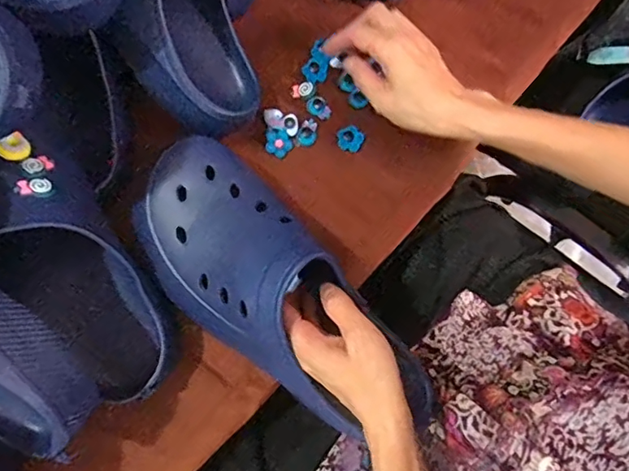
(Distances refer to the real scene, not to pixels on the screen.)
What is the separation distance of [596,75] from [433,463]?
0.608m

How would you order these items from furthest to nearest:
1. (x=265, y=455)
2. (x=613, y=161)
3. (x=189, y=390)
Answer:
(x=265, y=455), (x=189, y=390), (x=613, y=161)

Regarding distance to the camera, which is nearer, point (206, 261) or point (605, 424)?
point (605, 424)

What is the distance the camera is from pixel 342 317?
1.251ft

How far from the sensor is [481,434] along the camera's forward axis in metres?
0.429

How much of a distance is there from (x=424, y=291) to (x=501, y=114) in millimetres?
223

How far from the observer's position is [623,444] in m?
0.297

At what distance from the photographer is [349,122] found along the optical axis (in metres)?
0.511

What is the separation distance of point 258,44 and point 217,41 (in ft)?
0.164

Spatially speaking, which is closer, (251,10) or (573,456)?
(573,456)

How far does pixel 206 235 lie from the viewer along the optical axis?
41.8cm

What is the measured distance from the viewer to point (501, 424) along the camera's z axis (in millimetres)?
430

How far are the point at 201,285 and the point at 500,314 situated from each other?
0.994 ft

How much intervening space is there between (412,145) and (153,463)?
37.5 cm

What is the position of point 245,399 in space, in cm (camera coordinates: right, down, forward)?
(-6.2, 14.8, 47.0)

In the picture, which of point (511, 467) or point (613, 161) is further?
point (613, 161)

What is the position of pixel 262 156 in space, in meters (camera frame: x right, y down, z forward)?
(-0.050, -0.075, 0.495)

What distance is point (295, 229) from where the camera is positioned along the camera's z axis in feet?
1.336

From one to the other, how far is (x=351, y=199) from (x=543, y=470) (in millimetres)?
271

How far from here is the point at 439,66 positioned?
439 millimetres

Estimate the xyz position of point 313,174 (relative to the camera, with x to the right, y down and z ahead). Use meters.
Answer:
(-0.001, -0.058, 0.498)

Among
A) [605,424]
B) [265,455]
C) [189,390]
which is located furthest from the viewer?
[265,455]

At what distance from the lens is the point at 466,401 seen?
1.496 feet
